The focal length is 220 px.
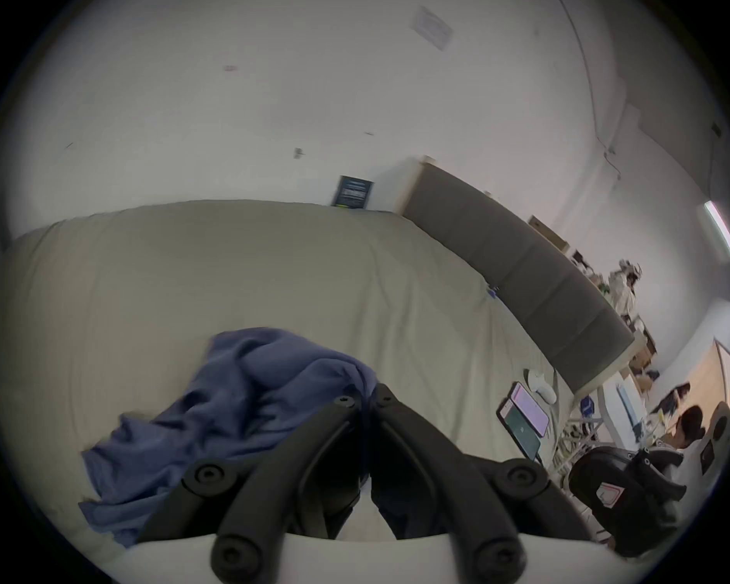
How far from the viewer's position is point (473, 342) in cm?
48.5

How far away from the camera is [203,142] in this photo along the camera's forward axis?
49.7 centimetres

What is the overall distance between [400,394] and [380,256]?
0.404 meters

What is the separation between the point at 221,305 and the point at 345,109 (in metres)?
0.829

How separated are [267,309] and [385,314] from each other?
240mm

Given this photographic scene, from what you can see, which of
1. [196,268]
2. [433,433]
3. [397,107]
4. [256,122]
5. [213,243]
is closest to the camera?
[433,433]

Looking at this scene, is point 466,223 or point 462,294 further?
point 466,223

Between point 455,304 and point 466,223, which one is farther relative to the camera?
point 466,223

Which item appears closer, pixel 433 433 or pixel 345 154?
pixel 433 433

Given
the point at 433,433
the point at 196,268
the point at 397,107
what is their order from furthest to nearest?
the point at 397,107, the point at 196,268, the point at 433,433

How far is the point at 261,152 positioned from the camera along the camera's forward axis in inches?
25.44

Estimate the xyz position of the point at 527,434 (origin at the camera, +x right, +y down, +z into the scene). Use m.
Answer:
(0.357, 0.316, 0.330)

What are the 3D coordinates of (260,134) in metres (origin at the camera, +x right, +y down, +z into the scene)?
(-0.374, -0.559, 0.595)

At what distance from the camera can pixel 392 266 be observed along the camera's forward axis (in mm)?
616

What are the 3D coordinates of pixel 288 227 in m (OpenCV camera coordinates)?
(-0.234, -0.197, 0.627)

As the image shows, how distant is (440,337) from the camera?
46.9 centimetres

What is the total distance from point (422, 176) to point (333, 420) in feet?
3.334

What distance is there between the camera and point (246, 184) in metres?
0.698

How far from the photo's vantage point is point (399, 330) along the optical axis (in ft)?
1.453

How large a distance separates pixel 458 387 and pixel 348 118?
3.192 feet

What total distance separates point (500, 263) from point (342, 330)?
1.921 feet

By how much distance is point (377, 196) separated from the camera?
1052 mm

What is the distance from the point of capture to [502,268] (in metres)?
0.645
